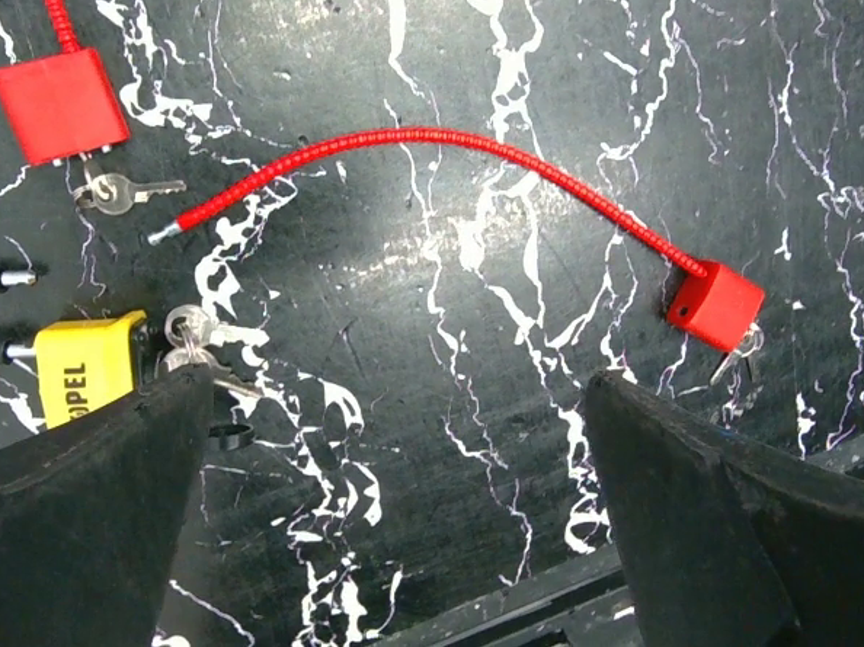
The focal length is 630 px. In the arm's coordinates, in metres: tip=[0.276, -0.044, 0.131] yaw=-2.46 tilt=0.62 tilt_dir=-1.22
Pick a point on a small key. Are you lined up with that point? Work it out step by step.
Small key: at (754, 339)
Spot straight below the gripper: (334, 267)
Offset right in the picture ≈ 0.209 m
Offset up in the picture ≈ -0.046 m
Picture right, in the arm's axes = (cos(yaw), sin(yaw)) = (cos(-2.46), sin(-2.46)) = (-0.777, -0.630)
Picture up, in the arm's axes = (-sin(yaw), cos(yaw)) = (0.630, -0.777)
Move = offset right × picture right + offset up × picture up = 0.209 × (-0.777, -0.630) + (-0.046) × (0.630, -0.777) = (-0.191, -0.096) m
New position = tip + move = (0.276, -0.044) + (-0.191, -0.096) = (0.085, -0.140) m
Distance to move = √((-0.191)² + (-0.096)²) = 0.214 m
Lined up (within 0.02 m)? 0.214 ≥ 0.02, so no
